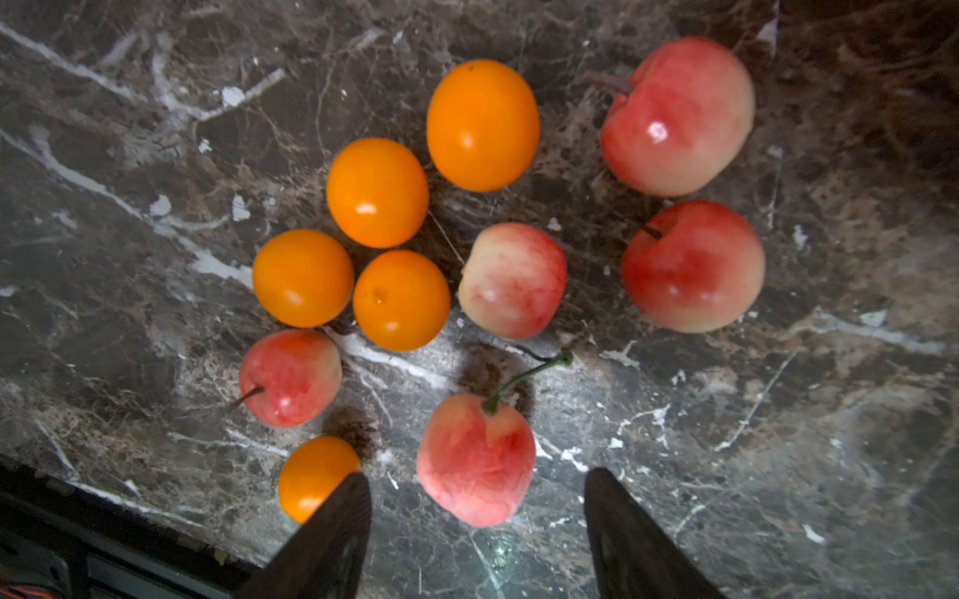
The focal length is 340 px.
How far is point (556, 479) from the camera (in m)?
0.149
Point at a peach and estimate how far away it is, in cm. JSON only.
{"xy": [514, 271], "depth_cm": 9.5}
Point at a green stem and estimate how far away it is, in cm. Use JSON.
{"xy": [564, 358], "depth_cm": 13.2}
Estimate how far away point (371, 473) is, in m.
0.165
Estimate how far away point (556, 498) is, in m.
0.151
